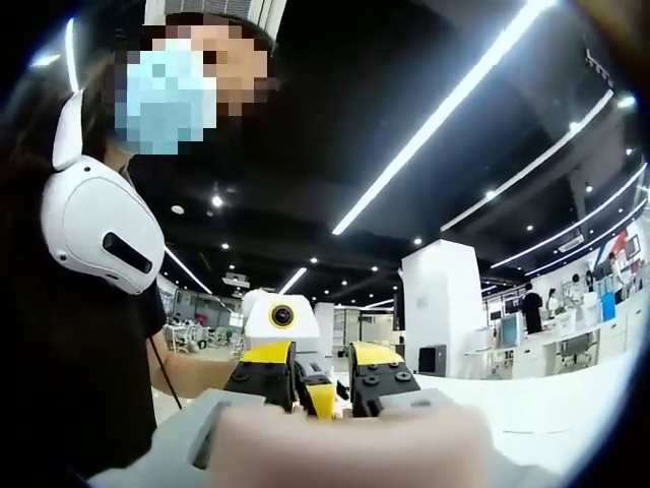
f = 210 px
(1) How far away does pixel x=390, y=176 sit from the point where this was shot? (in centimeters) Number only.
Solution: 191.0
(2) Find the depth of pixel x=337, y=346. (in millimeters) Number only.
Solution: 5640
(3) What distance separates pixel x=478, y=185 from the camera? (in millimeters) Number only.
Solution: 2256
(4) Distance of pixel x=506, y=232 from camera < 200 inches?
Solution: yes
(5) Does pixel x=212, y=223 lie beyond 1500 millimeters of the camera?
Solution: yes
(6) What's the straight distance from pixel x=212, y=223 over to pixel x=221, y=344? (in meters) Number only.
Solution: 3.858
